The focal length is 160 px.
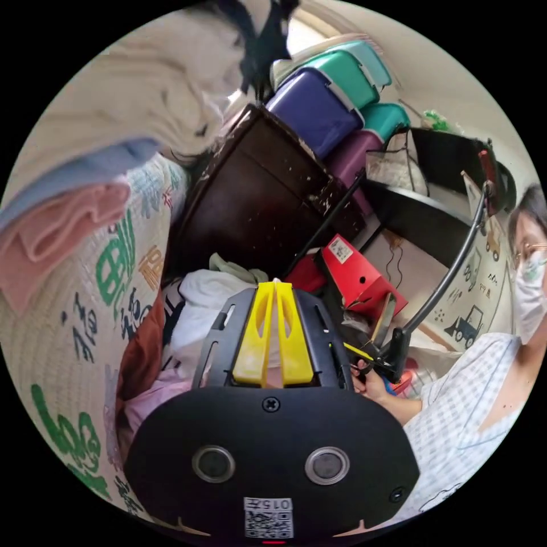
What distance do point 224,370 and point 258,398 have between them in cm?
2.2

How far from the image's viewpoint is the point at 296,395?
4.8 cm

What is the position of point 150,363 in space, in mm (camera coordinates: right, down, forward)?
(-309, 210, 288)

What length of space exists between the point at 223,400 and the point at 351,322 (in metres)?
0.514

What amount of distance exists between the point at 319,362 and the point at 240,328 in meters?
0.043

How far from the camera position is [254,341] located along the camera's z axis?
2.99 inches

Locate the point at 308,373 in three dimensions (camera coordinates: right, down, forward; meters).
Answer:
(0.014, 0.041, 0.062)

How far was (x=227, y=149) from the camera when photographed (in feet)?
1.422

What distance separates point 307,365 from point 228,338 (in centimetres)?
4.1

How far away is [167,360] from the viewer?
1.123 ft

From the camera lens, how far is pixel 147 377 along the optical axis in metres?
0.271

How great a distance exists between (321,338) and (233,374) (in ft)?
0.151

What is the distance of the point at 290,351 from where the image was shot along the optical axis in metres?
0.072

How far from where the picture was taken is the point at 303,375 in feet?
0.200

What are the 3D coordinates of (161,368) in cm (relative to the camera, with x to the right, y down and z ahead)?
(-30.2, 24.0, 32.0)

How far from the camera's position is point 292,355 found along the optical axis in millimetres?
70

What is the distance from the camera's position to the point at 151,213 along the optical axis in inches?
11.87
